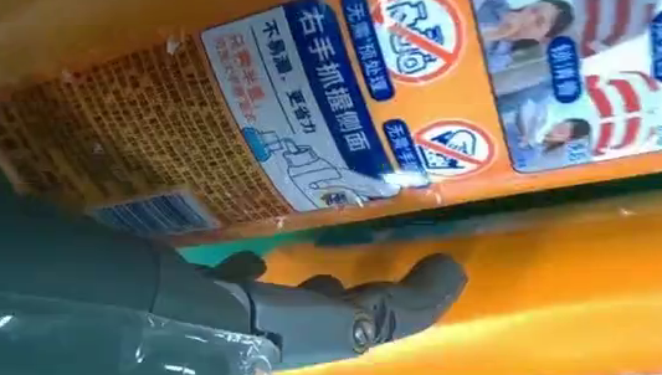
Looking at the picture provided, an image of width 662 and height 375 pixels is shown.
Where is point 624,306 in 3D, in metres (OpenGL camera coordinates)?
(0.077, -0.031, -0.144)

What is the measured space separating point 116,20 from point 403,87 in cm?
6.1

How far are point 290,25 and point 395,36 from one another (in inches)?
0.78

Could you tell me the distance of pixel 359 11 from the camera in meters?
0.096

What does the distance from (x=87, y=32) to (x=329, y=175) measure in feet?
0.198

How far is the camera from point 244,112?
113 millimetres

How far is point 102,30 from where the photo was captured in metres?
0.109

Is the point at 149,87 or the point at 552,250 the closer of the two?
the point at 149,87

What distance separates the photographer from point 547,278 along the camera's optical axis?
0.152 meters

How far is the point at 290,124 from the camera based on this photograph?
114 millimetres

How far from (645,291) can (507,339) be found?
0.038 metres

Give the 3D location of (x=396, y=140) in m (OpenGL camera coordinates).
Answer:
(0.014, 0.010, -0.114)

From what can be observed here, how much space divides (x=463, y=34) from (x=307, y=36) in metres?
0.029

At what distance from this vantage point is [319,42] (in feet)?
0.330

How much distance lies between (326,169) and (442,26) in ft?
0.135

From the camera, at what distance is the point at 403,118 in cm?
11.0

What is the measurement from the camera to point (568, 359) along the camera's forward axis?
15.3 cm

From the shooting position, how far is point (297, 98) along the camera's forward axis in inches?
4.31

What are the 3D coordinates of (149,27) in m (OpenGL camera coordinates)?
(-0.037, 0.032, -0.105)

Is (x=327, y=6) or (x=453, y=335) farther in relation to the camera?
(x=453, y=335)
